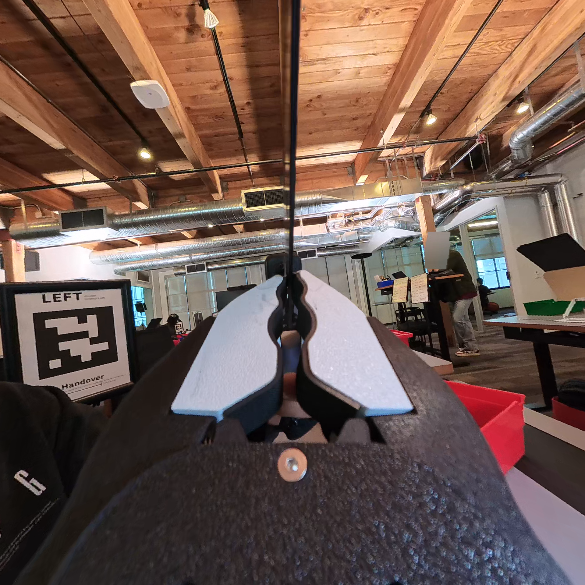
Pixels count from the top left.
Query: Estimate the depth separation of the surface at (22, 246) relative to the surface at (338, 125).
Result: 0.55 m
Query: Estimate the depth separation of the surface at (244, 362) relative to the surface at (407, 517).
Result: 0.03 m
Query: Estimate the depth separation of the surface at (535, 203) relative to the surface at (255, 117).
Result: 1.27 m
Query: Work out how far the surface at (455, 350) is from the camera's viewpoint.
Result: 3.95 m
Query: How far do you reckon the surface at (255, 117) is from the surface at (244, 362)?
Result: 3.72 m
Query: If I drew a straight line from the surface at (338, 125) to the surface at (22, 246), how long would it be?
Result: 5.24 m
